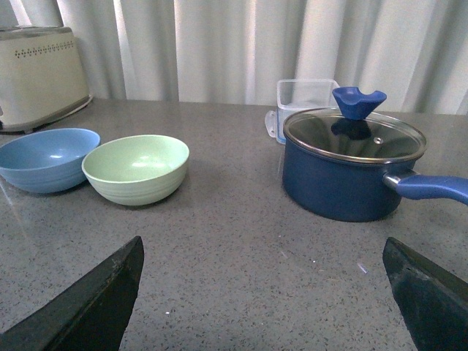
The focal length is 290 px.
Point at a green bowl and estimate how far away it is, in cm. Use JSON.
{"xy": [135, 171], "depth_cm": 43.9}
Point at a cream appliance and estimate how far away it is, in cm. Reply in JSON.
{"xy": [42, 80], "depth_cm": 61.4}
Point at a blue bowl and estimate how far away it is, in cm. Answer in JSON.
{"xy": [41, 161], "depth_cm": 45.0}
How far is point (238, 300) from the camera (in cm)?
26.0
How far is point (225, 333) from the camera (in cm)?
23.4
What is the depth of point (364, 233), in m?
0.337
